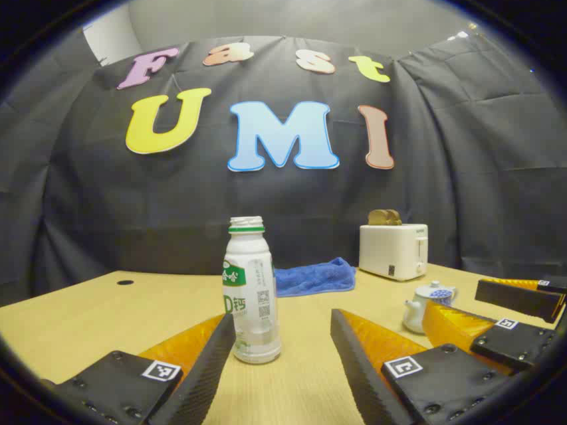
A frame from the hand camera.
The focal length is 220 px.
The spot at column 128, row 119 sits 0.65 metres from the camera.
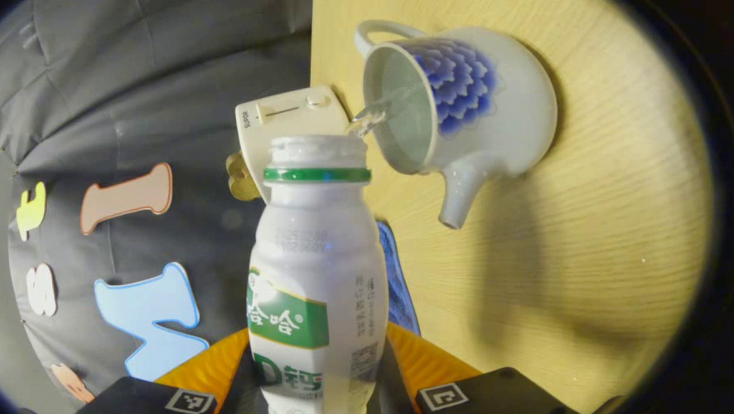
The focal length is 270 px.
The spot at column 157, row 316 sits 0.40 metres from the camera.
